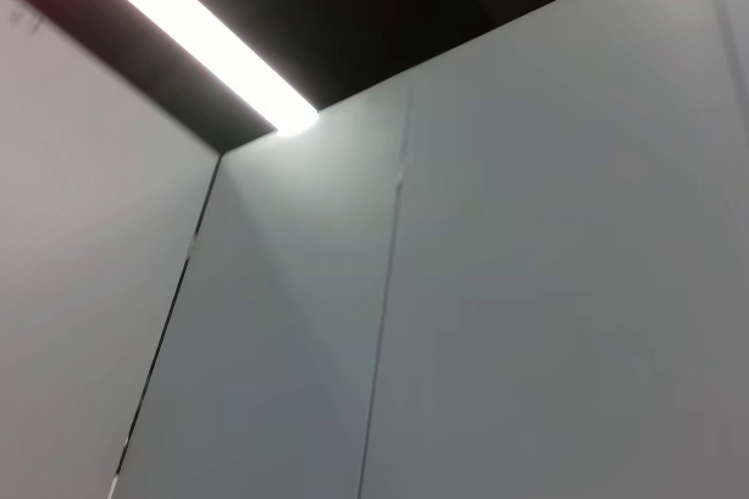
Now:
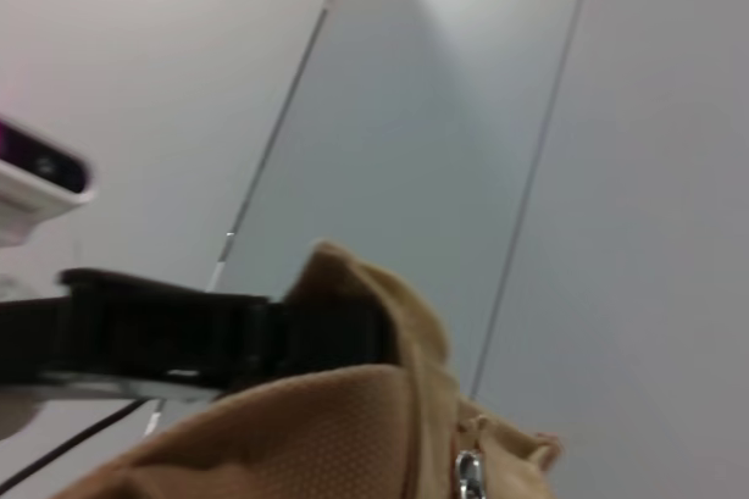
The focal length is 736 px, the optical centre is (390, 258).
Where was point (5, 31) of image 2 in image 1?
out of view
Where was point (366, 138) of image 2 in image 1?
[232, 383]
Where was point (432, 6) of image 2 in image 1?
[278, 259]
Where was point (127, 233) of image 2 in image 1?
out of view
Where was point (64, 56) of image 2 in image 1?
out of view
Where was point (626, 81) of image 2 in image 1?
[434, 316]
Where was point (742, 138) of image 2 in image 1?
[522, 360]
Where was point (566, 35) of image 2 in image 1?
[385, 279]
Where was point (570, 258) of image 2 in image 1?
[409, 480]
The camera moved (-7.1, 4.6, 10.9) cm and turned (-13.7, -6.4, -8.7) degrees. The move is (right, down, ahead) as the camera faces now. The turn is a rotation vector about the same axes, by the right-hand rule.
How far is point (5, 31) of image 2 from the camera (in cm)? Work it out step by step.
In image 1: out of view, so can't triangulate
Depth by eye ≈ 72.9 cm
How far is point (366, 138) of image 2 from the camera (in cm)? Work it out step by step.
In image 1: (232, 383)
Lens distortion: small
With the camera's turn undone = (232, 383) rotated by (13.7, 6.4, 8.7) degrees = (314, 187)
Shift in x = 314 - 366 = -52 px
Pixels from centre = 314 - 390 = -76 px
Depth = (focal length × move right - pixels from centre × move ahead) / shift = (736 × (-7.1) - (-76) × 10.9) / (-52) = (-5225.6 - (-828.4)) / (-52) = -4397.2 / (-52) = 84.6 cm
